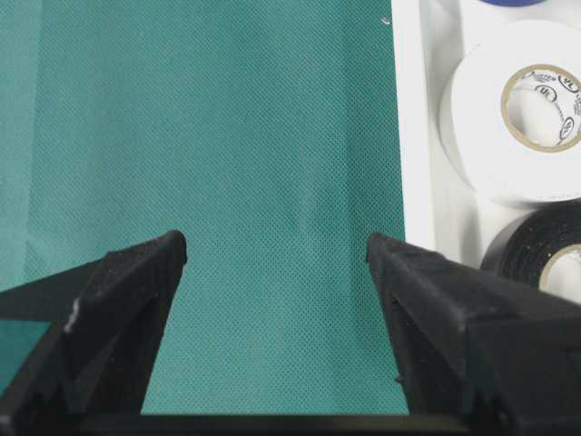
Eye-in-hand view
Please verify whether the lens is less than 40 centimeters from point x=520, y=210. Yes.
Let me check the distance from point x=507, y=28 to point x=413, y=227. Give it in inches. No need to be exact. My estimate is 4 inches.
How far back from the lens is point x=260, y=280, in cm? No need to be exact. I'd estimate 24 centimeters.
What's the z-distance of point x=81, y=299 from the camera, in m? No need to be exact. Around 0.10 meters.
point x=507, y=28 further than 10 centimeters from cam Yes.
